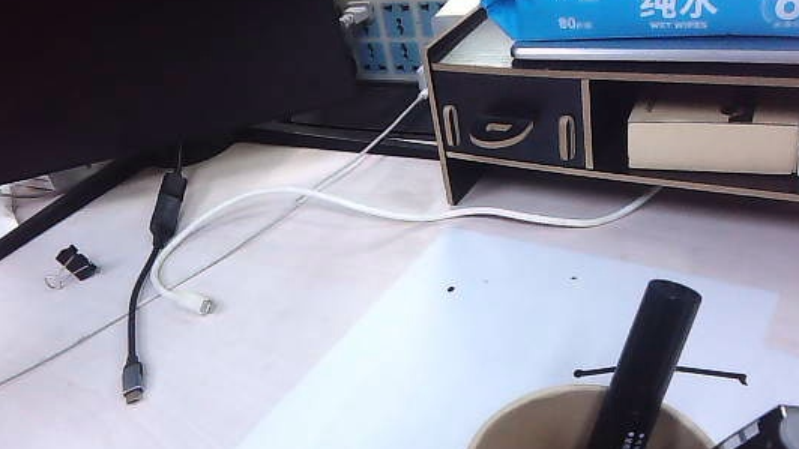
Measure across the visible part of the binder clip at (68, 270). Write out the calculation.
True size ≈ 3.7 cm
Opposite edges: (52, 287), (84, 255)
Apparent size = √((84 − 52)² + (287 − 255)²) = 45 px
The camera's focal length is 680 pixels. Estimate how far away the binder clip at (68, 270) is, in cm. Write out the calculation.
Distance = focal length × true size / apparent size = 680 × 3.7 / 45 = 55.9 cm
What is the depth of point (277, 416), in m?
0.37
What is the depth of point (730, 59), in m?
0.35
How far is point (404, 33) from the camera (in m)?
0.69
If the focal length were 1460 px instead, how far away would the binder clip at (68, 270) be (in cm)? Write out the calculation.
Distance = focal length × true size / apparent size = 1460 × 3.7 / 45 = 120.0 cm
